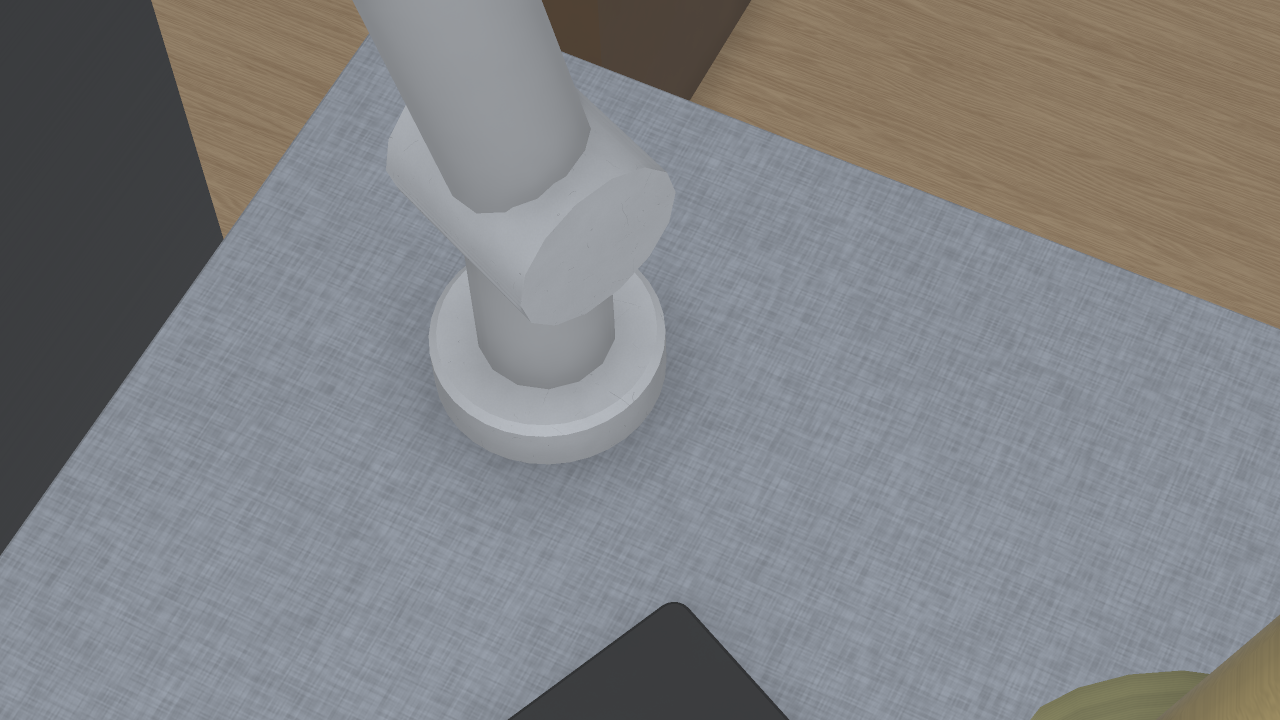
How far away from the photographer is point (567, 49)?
2163 mm

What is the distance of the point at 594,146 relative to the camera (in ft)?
3.46

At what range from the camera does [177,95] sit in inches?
62.95

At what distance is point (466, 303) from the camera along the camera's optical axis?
3.965 feet

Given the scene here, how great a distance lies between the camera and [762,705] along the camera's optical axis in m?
1.12

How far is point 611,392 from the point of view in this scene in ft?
3.87

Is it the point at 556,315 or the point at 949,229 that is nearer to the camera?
the point at 556,315

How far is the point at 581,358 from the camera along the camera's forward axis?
3.835 ft

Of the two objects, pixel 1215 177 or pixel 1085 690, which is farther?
pixel 1215 177

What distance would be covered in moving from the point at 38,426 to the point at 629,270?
0.63 m

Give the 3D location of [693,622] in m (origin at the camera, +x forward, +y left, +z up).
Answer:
(1.142, -0.025, -0.121)

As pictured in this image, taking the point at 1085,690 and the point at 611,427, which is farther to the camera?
the point at 611,427

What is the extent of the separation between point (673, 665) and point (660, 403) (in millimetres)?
146

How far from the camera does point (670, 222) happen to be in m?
1.27

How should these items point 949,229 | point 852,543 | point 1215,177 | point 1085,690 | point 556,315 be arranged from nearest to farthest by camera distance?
1. point 1085,690
2. point 556,315
3. point 852,543
4. point 949,229
5. point 1215,177

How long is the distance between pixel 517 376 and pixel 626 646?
0.14 meters

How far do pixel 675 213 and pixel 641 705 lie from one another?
10.97 inches

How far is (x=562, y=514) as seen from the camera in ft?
3.89

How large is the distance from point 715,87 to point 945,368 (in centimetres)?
127.0

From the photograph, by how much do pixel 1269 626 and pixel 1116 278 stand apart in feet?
2.37

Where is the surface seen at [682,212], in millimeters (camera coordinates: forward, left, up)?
(1275, -22, 76)

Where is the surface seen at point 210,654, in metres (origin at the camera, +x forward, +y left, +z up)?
(1.153, 0.200, -0.137)

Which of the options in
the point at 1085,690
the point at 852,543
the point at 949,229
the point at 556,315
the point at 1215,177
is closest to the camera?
the point at 1085,690
